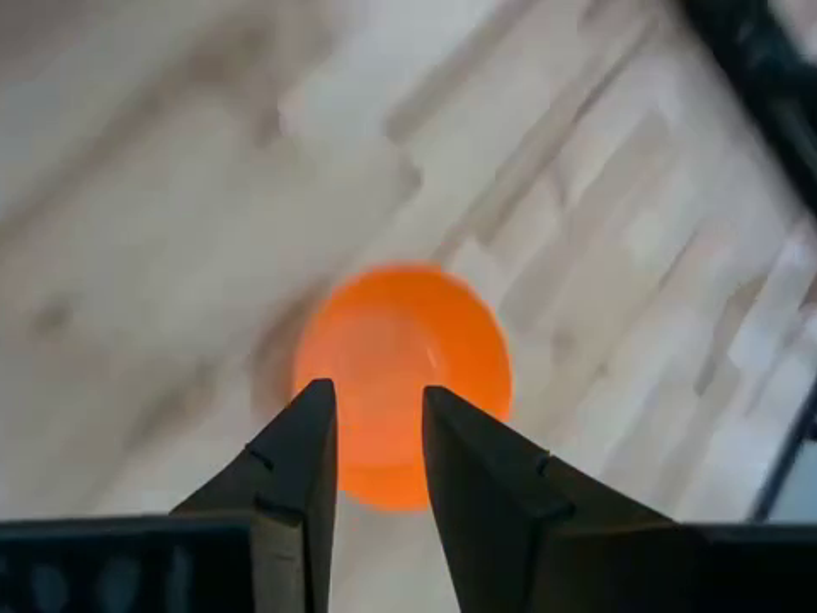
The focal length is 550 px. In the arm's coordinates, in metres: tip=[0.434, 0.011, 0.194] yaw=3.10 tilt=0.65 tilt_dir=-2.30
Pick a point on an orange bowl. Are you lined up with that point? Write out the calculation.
Orange bowl: at (402, 334)
Where the gripper would land if it went straight down: (200, 398)
Error right in the picture: about 0.111 m
Error up in the picture: about 0.035 m
Picture right, in the arm's axes = (cos(yaw), sin(yaw)) = (cos(3.10), sin(3.10)) = (-0.999, 0.042)
Picture up, in the arm's axes = (-sin(yaw), cos(yaw)) = (-0.042, -0.999)
Move = error right * picture right + error up * picture up = 0.111 * (-0.999, 0.042) + 0.035 * (-0.042, -0.999) = (-0.112, -0.030) m
Target = tip + move = (0.434, 0.011) + (-0.112, -0.030) = (0.322, -0.019) m
Distance to move = sqrt((-0.112)^2 + (-0.030)^2) = 0.116 m
Lined up (within 0.02 m)? 0.116 >= 0.02, so no
